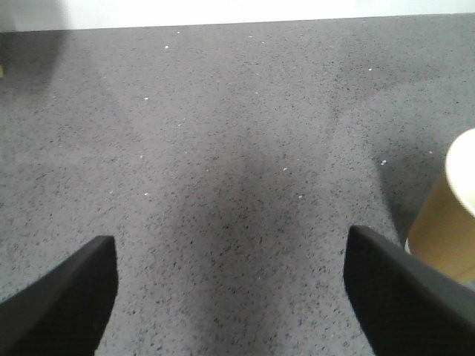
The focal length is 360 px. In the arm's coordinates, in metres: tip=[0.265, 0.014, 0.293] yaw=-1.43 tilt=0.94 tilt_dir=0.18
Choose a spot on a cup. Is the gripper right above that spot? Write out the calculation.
Cup: pixel (441, 237)
Where the gripper would land: (237, 338)
Error right in the image ≈ 0.161 m
Error up in the image ≈ 0.064 m
Image right, in the arm's axes = (cos(yaw), sin(yaw)) = (cos(-1.43), sin(-1.43)) = (0.140, -0.990)
Image up, in the arm's axes = (-sin(yaw), cos(yaw)) = (0.990, 0.140)
Move = error right × image right + error up × image up = 0.161 × (0.140, -0.990) + 0.064 × (0.990, 0.140) = (0.086, -0.150) m
Goal = tip + move = (0.265, 0.014) + (0.086, -0.150) = (0.351, -0.136) m
Length of the move = √(0.086² + (-0.150)²) = 0.173 m
Lined up (within 0.02 m)? 0.173 ≥ 0.02, so no
